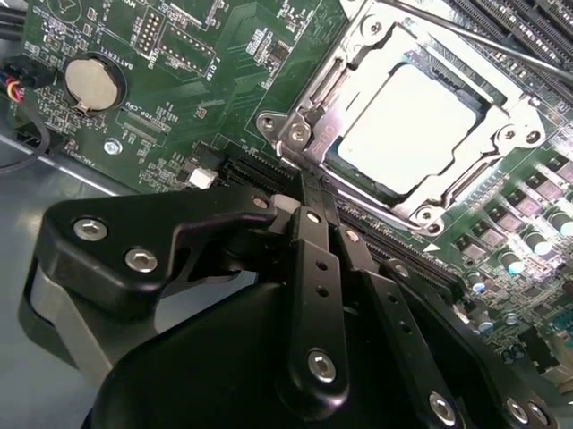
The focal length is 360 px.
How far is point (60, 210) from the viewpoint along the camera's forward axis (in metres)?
0.07

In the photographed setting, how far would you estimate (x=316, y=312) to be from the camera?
0.07 m

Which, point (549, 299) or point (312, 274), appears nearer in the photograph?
point (312, 274)

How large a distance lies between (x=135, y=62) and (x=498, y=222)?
16.9 cm

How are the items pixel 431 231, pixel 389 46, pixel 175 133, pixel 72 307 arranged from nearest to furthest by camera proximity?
pixel 72 307 < pixel 389 46 < pixel 175 133 < pixel 431 231

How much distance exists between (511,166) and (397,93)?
0.07 m

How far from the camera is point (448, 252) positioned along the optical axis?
0.587 ft

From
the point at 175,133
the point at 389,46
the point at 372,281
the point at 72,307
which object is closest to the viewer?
the point at 72,307

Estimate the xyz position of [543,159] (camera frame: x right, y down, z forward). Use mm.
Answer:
(110, -23, 150)

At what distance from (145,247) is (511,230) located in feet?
0.52

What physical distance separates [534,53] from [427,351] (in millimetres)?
117

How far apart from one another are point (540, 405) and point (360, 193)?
0.10 m

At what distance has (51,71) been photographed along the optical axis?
5.42 inches

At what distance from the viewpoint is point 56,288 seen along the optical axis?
6.8 cm

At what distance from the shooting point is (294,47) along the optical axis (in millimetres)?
131

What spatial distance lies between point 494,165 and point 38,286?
16.6cm

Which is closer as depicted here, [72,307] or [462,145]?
[72,307]

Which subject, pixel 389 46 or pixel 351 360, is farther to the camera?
pixel 389 46

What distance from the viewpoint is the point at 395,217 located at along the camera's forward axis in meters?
0.17

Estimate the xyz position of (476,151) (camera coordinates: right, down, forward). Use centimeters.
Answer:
(7.8, -2.5, 14.3)

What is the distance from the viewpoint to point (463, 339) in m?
0.10

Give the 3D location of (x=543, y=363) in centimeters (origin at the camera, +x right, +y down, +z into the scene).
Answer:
(14.1, 8.2, 19.1)

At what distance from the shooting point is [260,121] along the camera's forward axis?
0.15m
